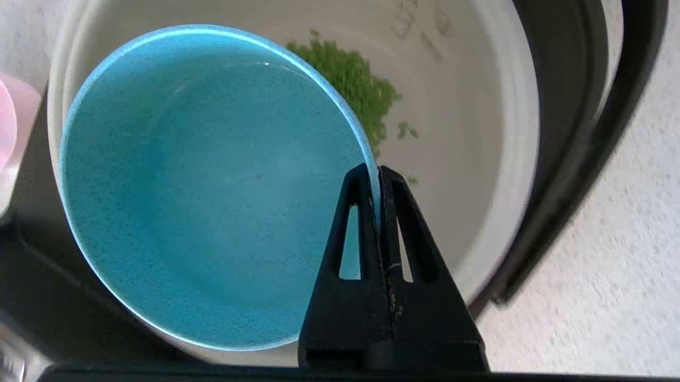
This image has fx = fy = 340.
the surface at [205, 191] distance to camera (inches) ... 7
depth of the surface at [118, 215] (inches) ... 6
the surface at [592, 254]–the surface at [118, 215] distance (inches) ... 15
